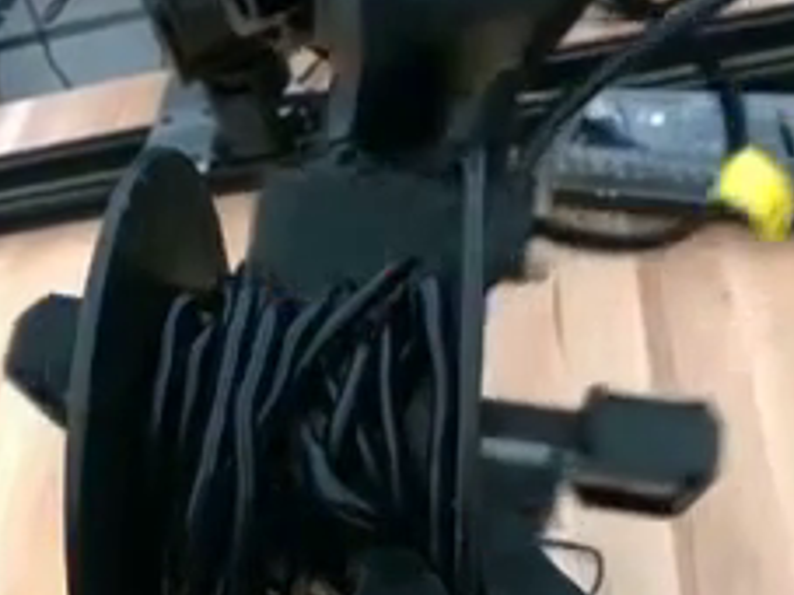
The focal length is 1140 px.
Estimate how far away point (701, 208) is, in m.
0.60
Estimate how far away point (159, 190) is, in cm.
13.3
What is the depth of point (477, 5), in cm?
24.9
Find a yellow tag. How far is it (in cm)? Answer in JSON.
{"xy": [753, 180], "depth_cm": 57.0}
